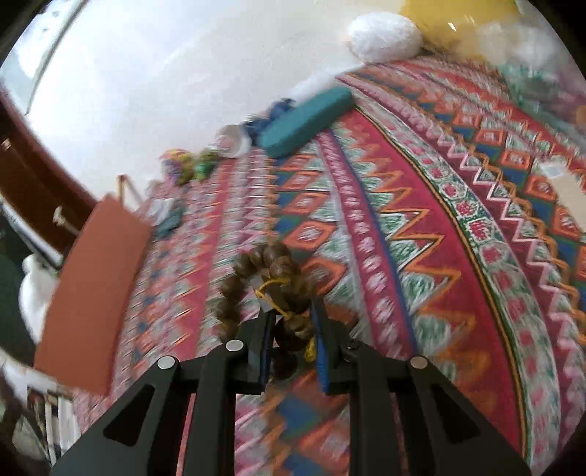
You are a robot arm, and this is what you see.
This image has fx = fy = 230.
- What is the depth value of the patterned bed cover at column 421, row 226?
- 132 mm
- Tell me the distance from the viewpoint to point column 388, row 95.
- 255 mm
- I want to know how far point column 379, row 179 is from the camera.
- 175 mm
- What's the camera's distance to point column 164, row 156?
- 406 mm
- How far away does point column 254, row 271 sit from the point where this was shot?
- 155 mm
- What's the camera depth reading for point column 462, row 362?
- 77 mm
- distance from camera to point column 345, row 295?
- 138 mm
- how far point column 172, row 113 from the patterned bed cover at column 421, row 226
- 678 mm
